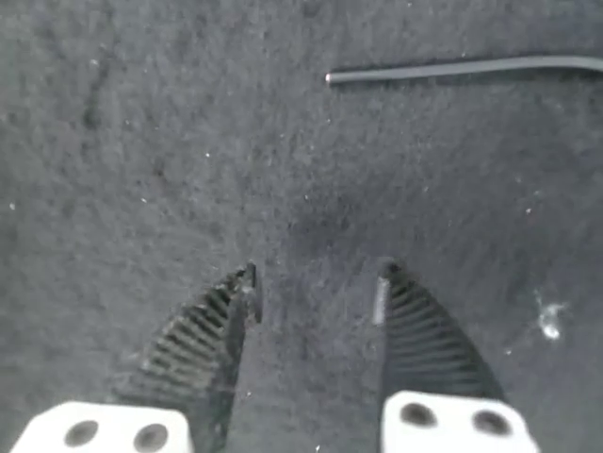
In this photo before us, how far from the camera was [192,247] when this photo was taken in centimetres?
13.6

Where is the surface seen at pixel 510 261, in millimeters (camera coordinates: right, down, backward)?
(66, 13, -133)

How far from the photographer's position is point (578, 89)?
0.11 meters

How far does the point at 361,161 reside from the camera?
123mm

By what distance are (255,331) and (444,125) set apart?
8.9 cm

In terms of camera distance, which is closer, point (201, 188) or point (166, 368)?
point (166, 368)

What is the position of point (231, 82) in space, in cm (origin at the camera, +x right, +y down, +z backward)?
(-1.8, -3.8, -11.7)

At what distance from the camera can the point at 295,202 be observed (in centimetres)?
12.9

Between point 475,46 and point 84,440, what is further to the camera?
point 475,46

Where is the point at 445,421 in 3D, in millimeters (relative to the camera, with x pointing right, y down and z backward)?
(26, 34, -74)

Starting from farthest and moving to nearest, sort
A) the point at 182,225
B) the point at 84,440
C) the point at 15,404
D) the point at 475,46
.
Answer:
the point at 15,404
the point at 182,225
the point at 475,46
the point at 84,440

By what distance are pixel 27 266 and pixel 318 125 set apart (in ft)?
0.35

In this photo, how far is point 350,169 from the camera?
0.408 feet

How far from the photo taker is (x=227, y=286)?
0.12m

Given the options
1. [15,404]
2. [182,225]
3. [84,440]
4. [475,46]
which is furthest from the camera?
[15,404]

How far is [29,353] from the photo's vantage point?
0.15 meters

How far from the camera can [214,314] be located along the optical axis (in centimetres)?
10.4

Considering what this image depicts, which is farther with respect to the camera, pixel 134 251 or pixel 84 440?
pixel 134 251

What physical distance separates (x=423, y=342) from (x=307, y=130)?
2.50 inches

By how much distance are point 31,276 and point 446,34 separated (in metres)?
0.15

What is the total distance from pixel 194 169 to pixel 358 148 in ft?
0.16

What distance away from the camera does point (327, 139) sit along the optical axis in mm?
122
